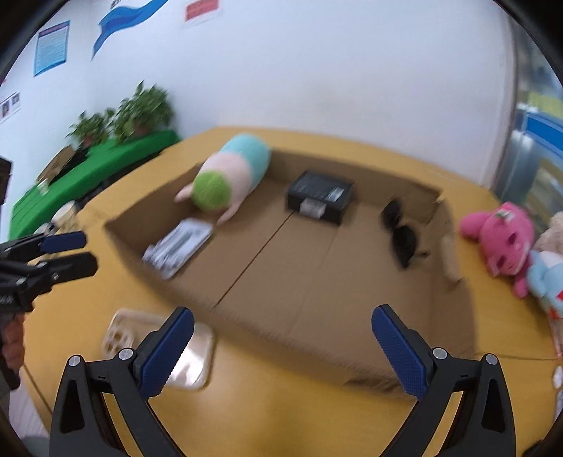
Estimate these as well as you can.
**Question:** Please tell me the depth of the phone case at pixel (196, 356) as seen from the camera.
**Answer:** 194 mm

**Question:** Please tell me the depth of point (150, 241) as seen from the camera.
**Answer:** 302 mm

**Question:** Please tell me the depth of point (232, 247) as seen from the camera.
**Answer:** 310 mm

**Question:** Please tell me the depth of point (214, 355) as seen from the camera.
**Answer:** 200 mm

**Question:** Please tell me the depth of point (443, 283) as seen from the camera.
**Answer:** 224 mm

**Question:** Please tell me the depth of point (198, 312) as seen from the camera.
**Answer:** 174 mm

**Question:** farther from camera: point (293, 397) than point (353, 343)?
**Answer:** nope

